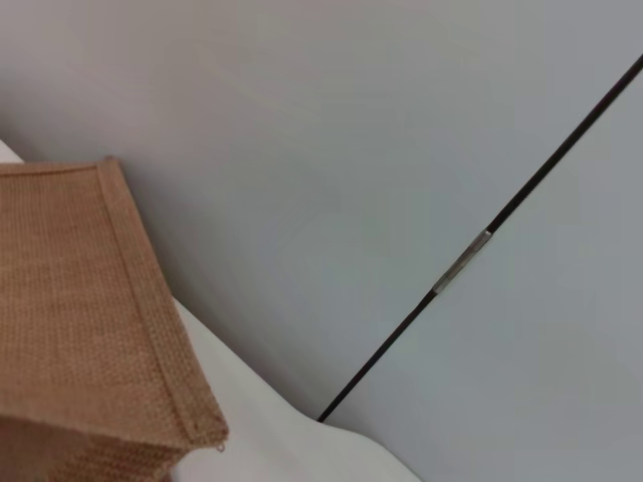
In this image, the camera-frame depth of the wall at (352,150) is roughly 295 mm.
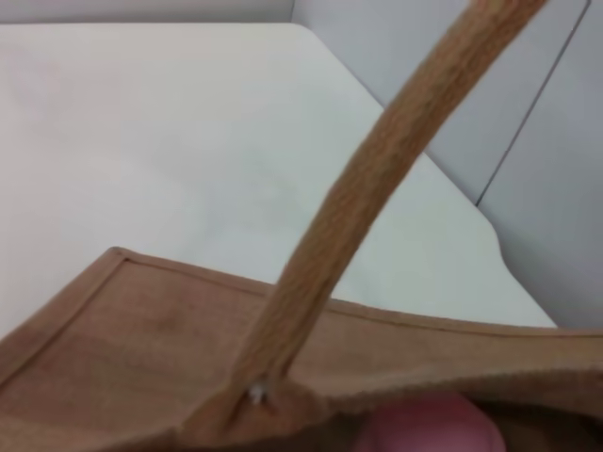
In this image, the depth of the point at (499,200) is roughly 491 mm.
